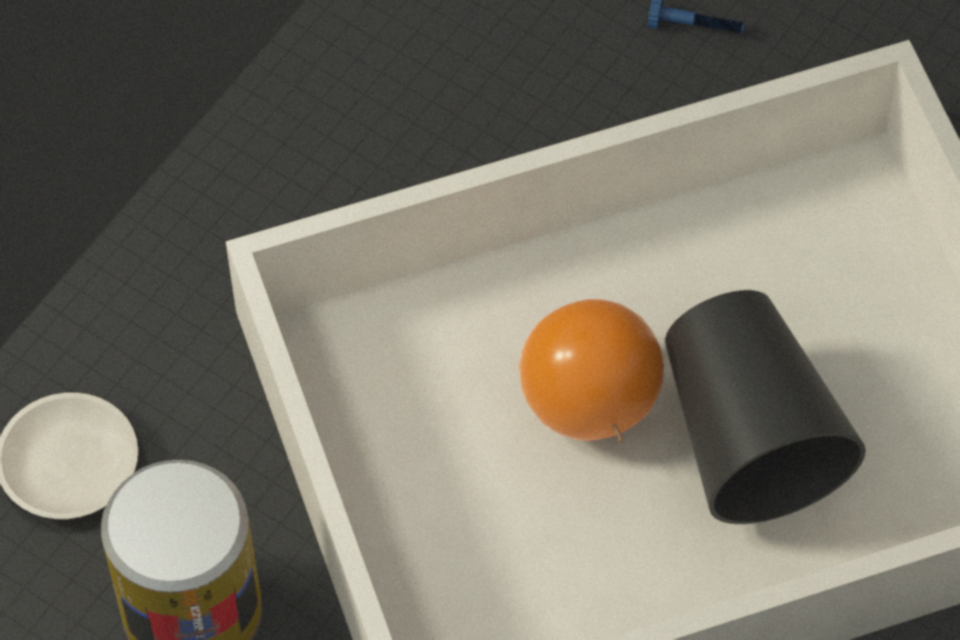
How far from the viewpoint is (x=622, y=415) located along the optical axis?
5.621 ft

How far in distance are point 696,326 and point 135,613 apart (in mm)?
333

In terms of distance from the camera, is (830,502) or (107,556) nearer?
(107,556)

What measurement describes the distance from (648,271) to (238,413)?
245 millimetres

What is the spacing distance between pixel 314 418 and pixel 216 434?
0.179 ft

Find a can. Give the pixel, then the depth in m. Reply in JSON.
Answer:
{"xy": [182, 555], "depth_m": 1.607}

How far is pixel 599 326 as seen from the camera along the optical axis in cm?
170.5

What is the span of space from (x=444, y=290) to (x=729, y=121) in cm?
18.5

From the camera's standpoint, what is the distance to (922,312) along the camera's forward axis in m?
1.797

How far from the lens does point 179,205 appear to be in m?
1.840

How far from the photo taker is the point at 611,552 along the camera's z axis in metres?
1.724

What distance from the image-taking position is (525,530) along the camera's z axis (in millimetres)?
1731

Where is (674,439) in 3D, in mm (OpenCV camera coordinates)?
(106, 65, 1758)

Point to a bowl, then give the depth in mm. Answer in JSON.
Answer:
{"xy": [66, 455], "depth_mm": 1755}

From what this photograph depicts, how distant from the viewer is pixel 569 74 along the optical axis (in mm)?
1883

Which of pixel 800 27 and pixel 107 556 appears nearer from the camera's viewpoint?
pixel 107 556

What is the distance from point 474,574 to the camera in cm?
171.8

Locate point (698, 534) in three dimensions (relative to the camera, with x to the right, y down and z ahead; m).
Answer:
(0.118, 0.115, 1.729)

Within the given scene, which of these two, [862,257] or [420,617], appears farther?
[862,257]
